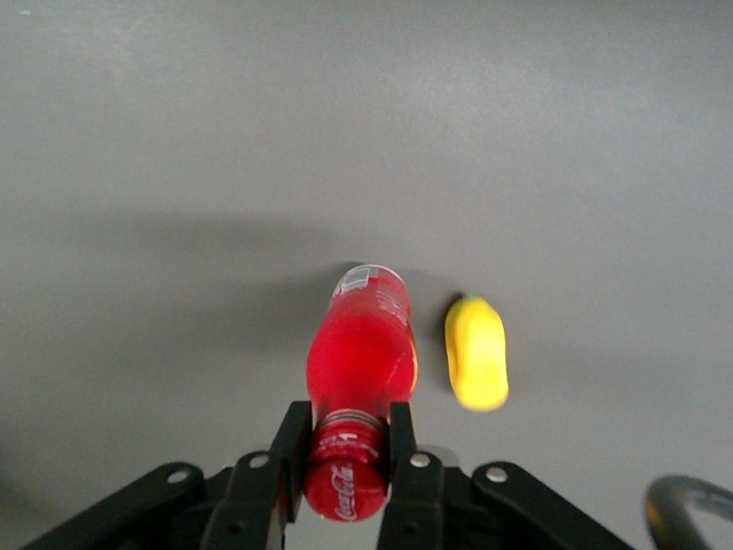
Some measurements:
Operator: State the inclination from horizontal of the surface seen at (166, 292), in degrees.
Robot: 0°
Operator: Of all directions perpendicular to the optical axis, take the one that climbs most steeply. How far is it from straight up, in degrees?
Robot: 73°
